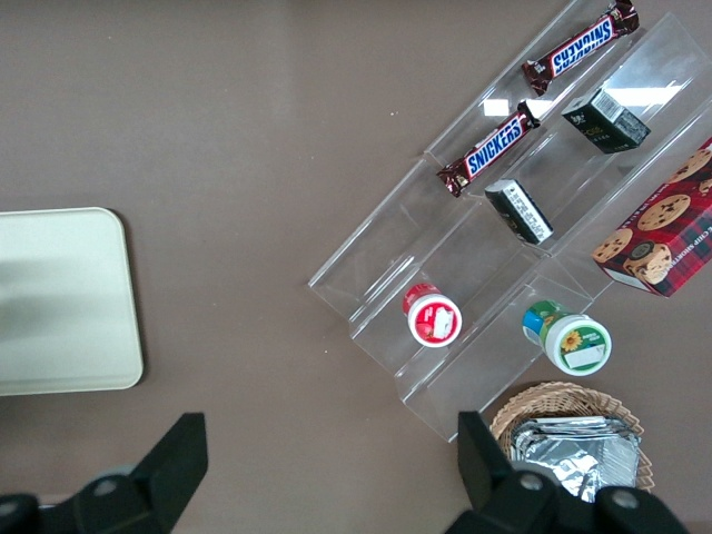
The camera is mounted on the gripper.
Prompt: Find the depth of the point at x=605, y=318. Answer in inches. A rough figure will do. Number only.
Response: 24

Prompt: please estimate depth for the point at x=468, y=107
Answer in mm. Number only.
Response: 572

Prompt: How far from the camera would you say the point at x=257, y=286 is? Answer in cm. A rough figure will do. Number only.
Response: 62

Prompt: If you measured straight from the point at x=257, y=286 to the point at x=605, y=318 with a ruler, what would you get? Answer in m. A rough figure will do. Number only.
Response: 0.48

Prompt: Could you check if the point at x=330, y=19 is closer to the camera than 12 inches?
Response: no

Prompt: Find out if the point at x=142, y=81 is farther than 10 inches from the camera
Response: yes

